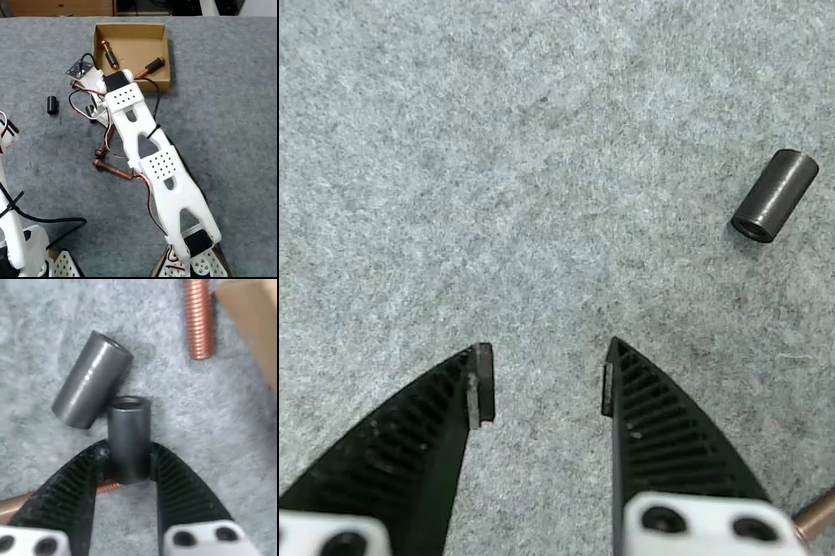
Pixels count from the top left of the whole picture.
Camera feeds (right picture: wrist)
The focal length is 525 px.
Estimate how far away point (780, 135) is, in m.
0.197
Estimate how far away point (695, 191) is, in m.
0.194
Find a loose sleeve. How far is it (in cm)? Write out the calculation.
Location: (775, 195)
Edge pixels: (756, 182), (794, 207)
Apparent size = √((794 − 756)² + (207 − 182)²) = 45 px
Physical size ≈ 1.6 cm
Depth = focal length × physical size / apparent size = 525 × 1.6 / 45 = 18.7 cm
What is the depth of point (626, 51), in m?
0.189
